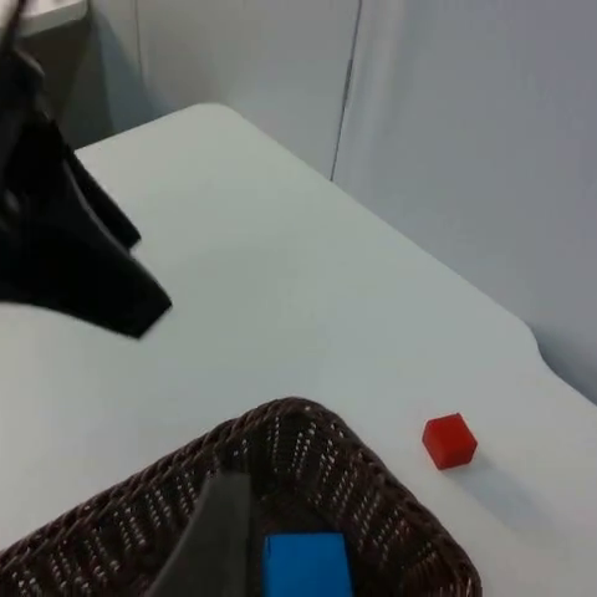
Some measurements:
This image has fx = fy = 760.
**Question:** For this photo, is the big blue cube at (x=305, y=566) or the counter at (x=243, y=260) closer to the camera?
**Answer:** Going with the big blue cube.

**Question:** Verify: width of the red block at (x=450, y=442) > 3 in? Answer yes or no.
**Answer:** No

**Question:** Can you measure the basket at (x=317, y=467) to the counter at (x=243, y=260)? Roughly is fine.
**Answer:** Close to 26 cm.

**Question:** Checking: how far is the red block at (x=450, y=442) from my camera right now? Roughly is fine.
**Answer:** 58 cm from the camera.

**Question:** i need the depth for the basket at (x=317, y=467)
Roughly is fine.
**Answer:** About 55 cm from the camera.

